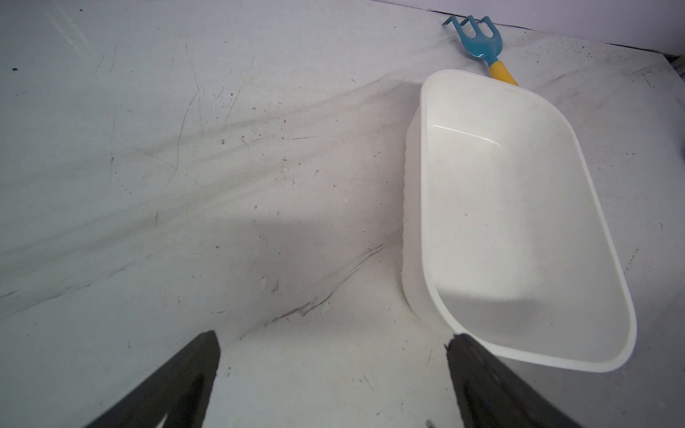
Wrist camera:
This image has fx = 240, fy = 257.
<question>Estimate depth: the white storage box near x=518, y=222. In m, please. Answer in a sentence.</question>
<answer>The white storage box near x=518, y=222 appears at a camera distance of 0.265m.</answer>
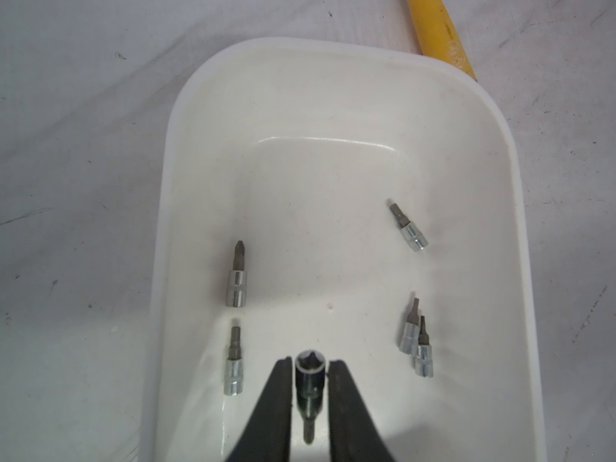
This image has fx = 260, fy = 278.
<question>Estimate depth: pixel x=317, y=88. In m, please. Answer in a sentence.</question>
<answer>Pixel x=317, y=88 appears at a camera distance of 0.141m.</answer>
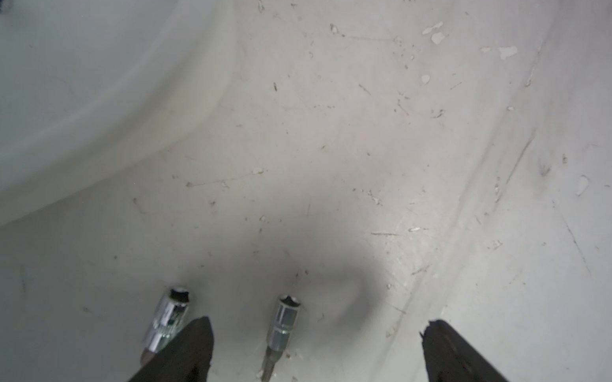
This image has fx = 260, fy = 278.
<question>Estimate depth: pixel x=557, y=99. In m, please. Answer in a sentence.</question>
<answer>Pixel x=557, y=99 appears at a camera distance of 0.122m.</answer>
